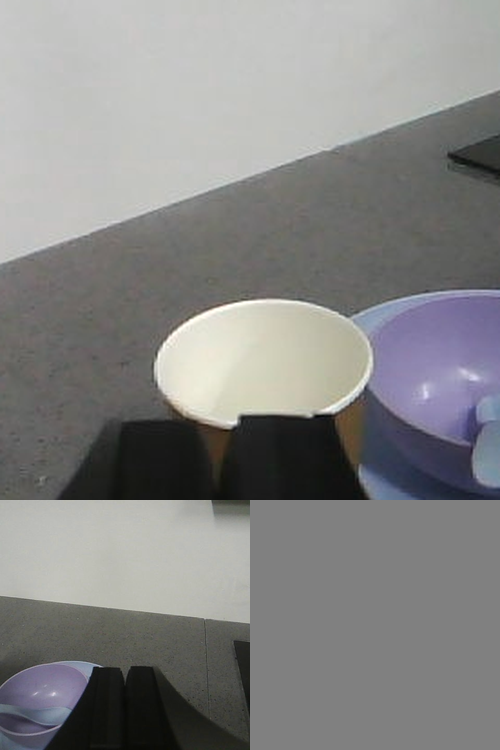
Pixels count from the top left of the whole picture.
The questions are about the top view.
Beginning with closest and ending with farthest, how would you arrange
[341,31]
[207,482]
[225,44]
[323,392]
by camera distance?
1. [207,482]
2. [323,392]
3. [225,44]
4. [341,31]

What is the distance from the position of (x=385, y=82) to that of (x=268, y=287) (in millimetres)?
351

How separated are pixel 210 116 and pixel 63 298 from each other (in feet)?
0.774

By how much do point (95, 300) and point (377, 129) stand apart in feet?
1.332

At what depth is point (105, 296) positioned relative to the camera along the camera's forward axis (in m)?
0.681

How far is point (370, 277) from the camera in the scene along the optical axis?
26.68 inches

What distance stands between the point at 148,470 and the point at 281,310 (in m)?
0.305

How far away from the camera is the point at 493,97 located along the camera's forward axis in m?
1.028

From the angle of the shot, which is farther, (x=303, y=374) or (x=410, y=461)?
(x=410, y=461)

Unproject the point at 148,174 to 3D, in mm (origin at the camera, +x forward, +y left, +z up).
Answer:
(803, 93, 68)

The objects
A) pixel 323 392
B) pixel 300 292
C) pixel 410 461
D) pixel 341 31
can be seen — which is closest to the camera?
pixel 323 392

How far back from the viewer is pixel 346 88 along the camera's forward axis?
2.974 feet

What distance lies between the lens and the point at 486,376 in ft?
1.725

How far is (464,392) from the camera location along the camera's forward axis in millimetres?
520

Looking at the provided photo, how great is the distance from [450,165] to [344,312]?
0.281 m

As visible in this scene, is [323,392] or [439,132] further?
[439,132]

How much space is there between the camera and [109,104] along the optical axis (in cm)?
75.6

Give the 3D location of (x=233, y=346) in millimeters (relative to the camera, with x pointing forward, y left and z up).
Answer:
(408, 8, -45)

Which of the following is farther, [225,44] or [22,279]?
[225,44]

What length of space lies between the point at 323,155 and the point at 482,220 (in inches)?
8.27

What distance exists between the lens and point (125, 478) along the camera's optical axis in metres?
0.102

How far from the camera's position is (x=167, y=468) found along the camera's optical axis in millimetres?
104

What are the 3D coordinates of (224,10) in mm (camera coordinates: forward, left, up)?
(792, 24, 212)
